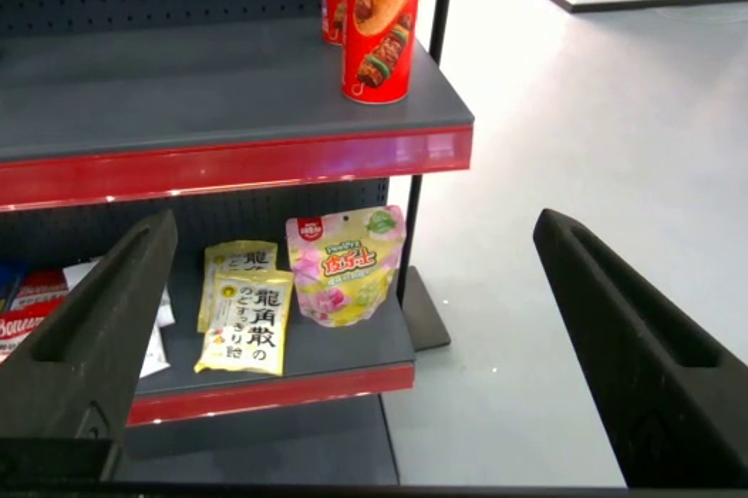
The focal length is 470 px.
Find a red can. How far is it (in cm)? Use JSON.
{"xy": [383, 43], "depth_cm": 40.8}
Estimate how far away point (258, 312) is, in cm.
78.0
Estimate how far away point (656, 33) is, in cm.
287.0
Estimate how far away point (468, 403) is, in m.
1.252
